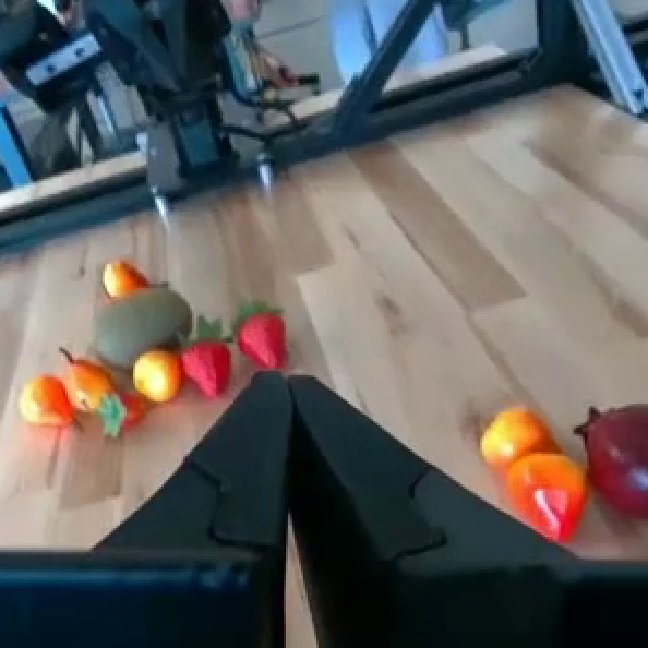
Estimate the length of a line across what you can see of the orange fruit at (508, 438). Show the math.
Real size ~ 3.0 cm
Edge pixels: (481, 448), (545, 425)
Apparent size = sqrt((545 - 481)**2 + (448 - 425)**2) = 68 px
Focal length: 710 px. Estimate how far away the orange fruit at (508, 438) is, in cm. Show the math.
Depth = focal length * real size / apparent size = 710 * 3.0 / 68 = 31.3 cm
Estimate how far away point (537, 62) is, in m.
0.687
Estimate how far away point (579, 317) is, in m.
0.417
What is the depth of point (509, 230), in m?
0.513
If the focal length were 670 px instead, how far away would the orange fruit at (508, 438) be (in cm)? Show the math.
Depth = focal length * real size / apparent size = 670 * 3.0 / 68 = 29.6 cm
